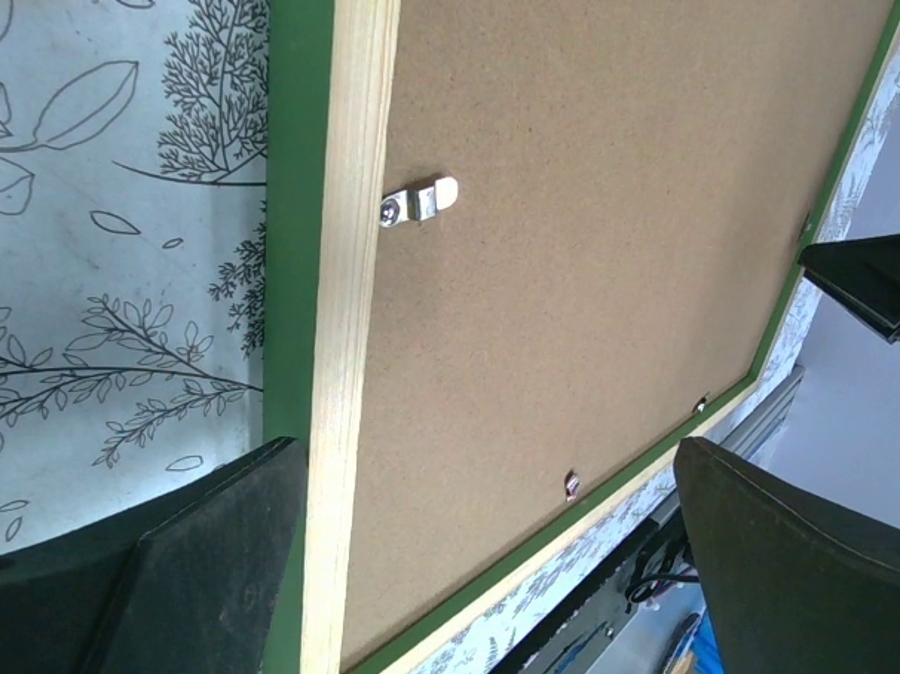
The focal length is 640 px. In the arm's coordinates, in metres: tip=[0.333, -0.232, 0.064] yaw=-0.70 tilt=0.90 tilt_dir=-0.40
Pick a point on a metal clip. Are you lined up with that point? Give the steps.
Metal clip: pixel (413, 204)
Going straight down, the gripper lands at: (372, 373)
Offset right in the image ≈ 0.017 m
Offset up in the image ≈ 0.043 m
Image right, in the arm's axes = (cos(yaw), sin(yaw)) = (cos(-0.70), sin(-0.70)) = (0.765, -0.644)
Image up, in the arm's axes = (-sin(yaw), cos(yaw)) = (0.644, 0.765)
Move = offset right × image right + offset up × image up = 0.017 × (0.765, -0.644) + 0.043 × (0.644, 0.765) = (0.041, 0.022) m
New position = tip + move = (0.333, -0.232) + (0.041, 0.022) = (0.374, -0.210) m
Distance to move = √(0.041² + 0.022²) = 0.047 m
Lined up (within 0.02 m)? 0.047 ≥ 0.02, so no
